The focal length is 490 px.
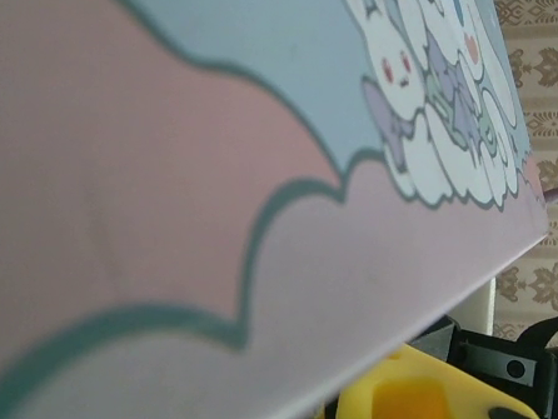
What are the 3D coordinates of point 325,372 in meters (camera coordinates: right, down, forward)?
(0.005, 0.018, 0.054)

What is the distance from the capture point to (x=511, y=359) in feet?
0.567

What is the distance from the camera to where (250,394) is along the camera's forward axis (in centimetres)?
4.4

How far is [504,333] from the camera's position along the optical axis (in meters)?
0.651

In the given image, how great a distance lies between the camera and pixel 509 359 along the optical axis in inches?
6.82

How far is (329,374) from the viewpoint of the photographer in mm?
55

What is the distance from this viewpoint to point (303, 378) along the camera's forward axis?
5.2 cm

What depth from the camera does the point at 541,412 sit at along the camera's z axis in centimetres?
16.6

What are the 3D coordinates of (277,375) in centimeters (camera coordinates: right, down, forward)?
(0.0, 1.6, 4.8)

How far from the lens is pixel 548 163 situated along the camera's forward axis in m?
0.599

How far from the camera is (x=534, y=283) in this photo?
2.066 ft
